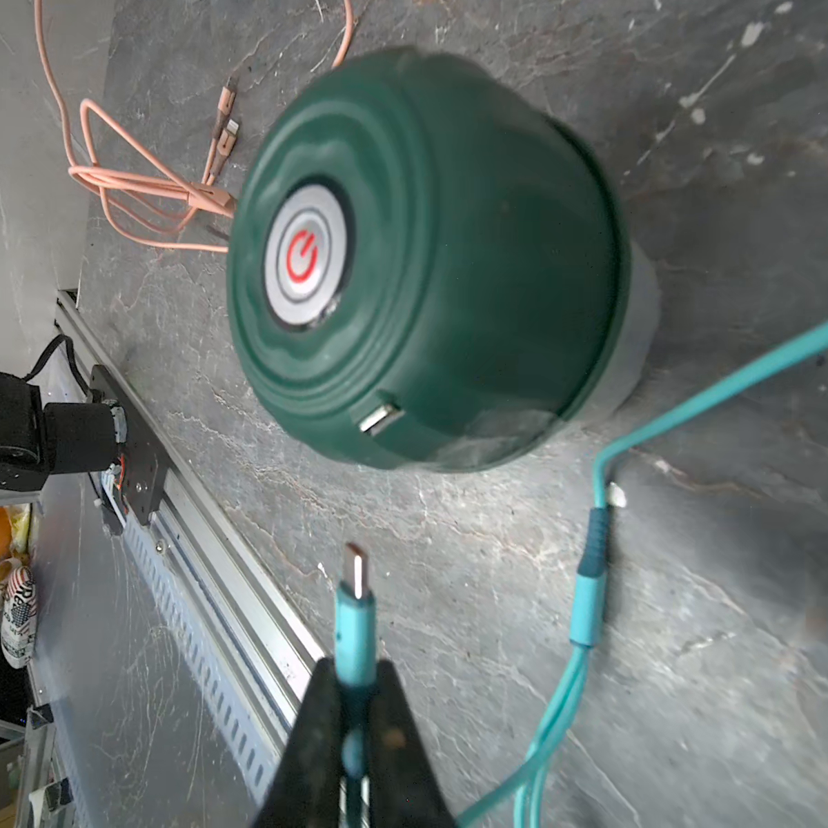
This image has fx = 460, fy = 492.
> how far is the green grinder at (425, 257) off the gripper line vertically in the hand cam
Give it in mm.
Estimate: 75 mm up.
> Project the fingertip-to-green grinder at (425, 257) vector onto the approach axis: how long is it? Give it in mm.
Approx. 17 mm.
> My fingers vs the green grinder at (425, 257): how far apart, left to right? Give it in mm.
10 mm to the right, approximately.
